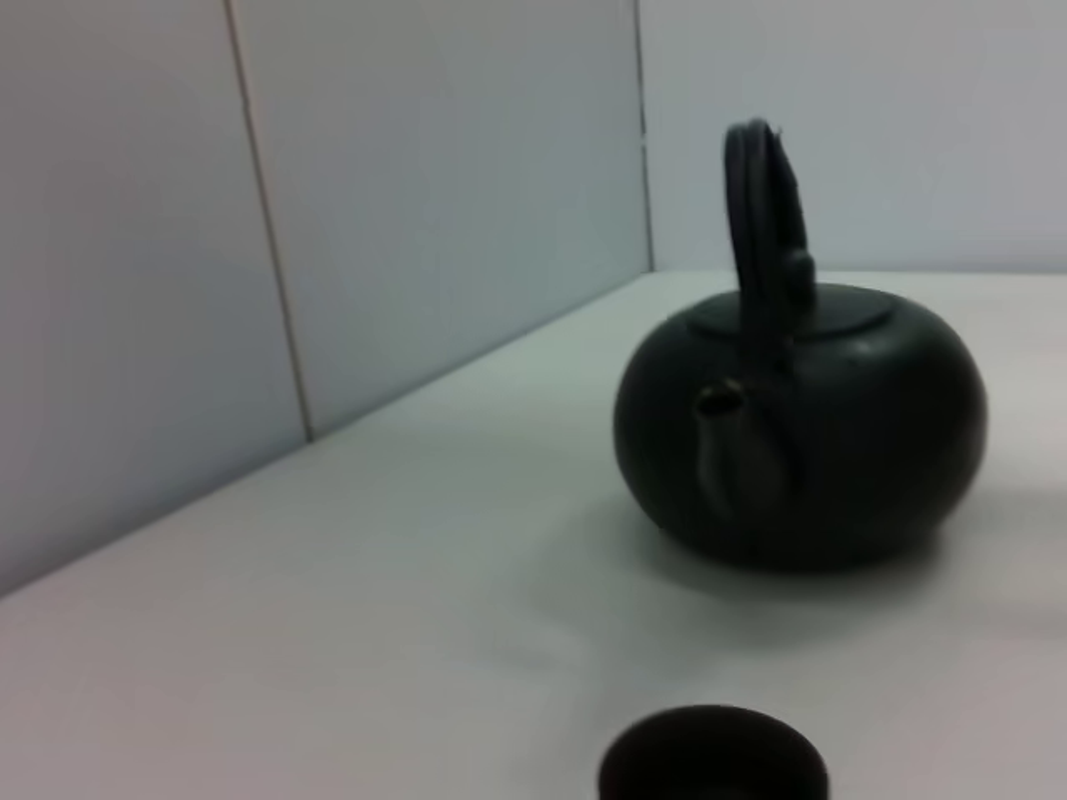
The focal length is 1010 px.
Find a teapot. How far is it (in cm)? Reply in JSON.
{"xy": [799, 434], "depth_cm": 32.8}
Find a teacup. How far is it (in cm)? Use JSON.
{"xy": [714, 764], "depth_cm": 23.4}
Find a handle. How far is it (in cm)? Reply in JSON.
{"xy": [757, 199], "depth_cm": 33.1}
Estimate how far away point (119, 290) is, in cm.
45.9
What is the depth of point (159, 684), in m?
0.345
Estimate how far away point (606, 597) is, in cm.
36.1
